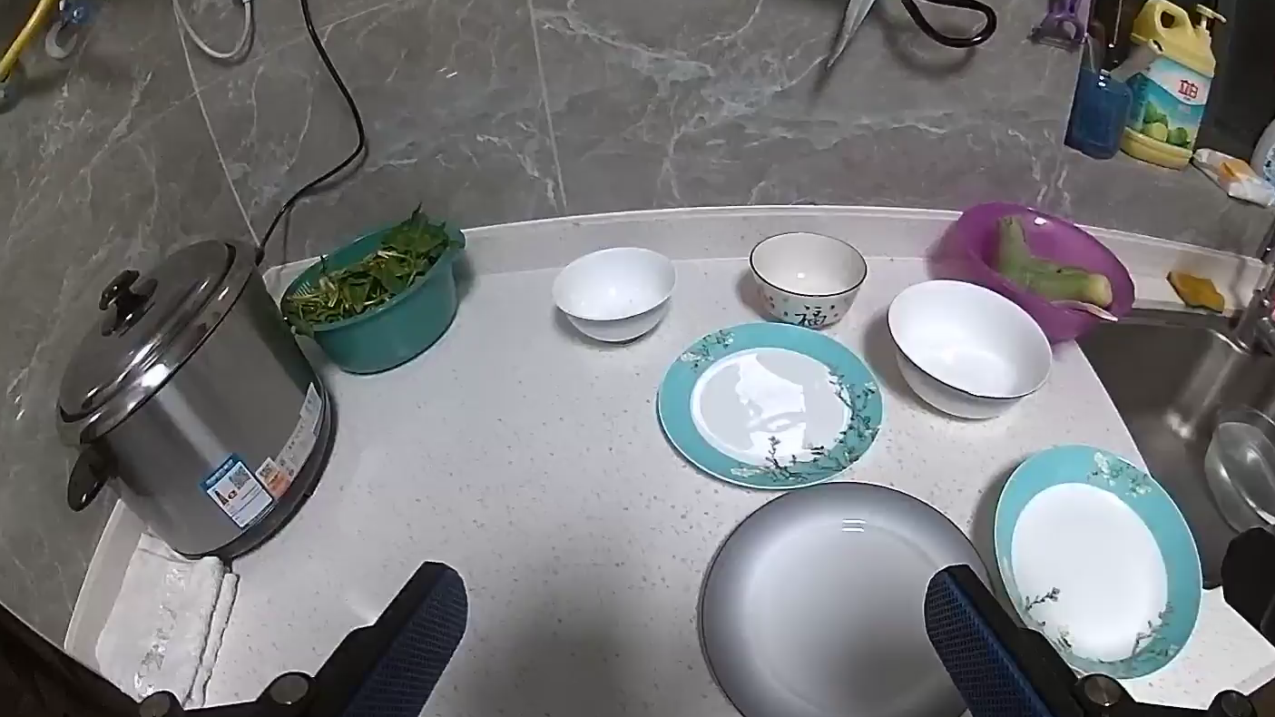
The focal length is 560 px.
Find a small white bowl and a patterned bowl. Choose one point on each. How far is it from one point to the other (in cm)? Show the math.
Small white bowl: pixel (613, 293), depth ≈ 60.1 cm
Patterned bowl: pixel (807, 278), depth ≈ 61.3 cm
Difference across the image ≈ 21.7 cm
Depth difference = 61.3 - 60.1 = 1.2 cm
Distance = √(difference across the image² + depth difference²) = √(21.7² + 1.2²) = 21.7 cm
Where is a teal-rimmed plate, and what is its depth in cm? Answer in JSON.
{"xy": [1097, 559], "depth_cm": 37.4}
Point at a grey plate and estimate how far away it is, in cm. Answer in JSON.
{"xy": [834, 618], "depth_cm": 36.4}
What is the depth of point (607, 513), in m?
0.436
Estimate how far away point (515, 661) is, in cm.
35.3
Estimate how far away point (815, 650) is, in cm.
35.0
